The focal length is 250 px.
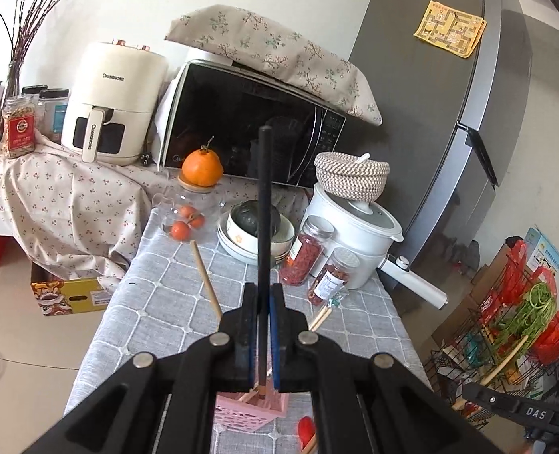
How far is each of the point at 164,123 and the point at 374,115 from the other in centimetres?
53.8

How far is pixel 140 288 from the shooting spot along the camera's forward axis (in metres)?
0.34

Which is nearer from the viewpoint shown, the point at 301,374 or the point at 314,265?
the point at 301,374

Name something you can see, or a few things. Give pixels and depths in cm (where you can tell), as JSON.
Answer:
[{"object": "pink perforated holder", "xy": [249, 411], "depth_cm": 18.2}, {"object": "air fryer", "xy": [113, 106], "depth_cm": 39.4}, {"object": "red spoon", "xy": [305, 437], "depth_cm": 22.8}, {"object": "black chopstick", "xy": [264, 201]}, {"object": "microwave", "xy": [249, 125], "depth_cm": 53.6}]

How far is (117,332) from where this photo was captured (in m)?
0.26

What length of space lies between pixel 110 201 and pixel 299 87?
1.669ft

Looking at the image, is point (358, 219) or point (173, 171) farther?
point (173, 171)

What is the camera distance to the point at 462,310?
0.89 metres

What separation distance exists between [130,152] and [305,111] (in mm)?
444

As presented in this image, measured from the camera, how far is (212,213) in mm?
552

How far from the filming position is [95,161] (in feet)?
1.40

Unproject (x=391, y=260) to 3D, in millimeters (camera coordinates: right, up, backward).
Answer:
(268, -78, -538)

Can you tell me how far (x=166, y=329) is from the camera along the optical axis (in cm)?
30.5

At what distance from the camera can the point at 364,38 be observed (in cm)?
73.3

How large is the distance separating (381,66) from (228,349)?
96.1 cm

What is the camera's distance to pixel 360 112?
0.59 m

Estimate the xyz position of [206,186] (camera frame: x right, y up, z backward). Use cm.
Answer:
(-14.1, 8.0, -46.0)

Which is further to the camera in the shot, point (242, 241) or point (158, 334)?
point (242, 241)
